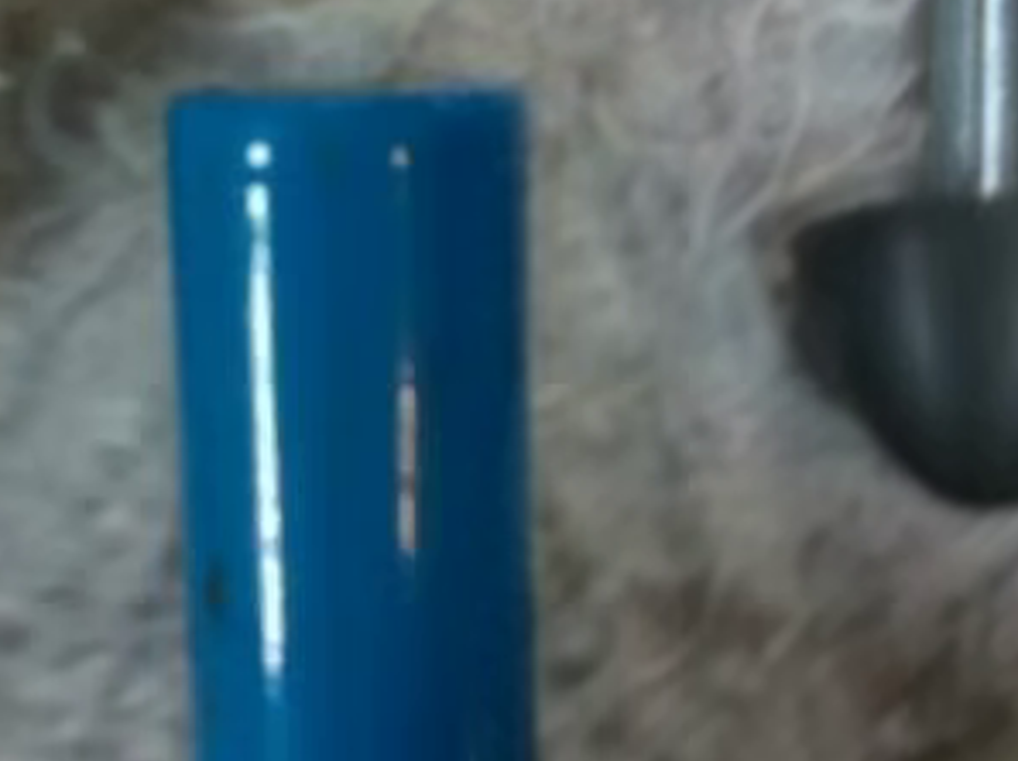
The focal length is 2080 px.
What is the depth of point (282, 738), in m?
0.08
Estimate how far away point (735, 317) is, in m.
0.11
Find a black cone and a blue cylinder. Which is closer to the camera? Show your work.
Black cone: at (985, 330), depth ≈ 10.5 cm
Blue cylinder: at (344, 224), depth ≈ 8.2 cm
Comparison: 8.2 < 10.5
Answer: blue cylinder
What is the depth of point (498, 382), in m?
0.09
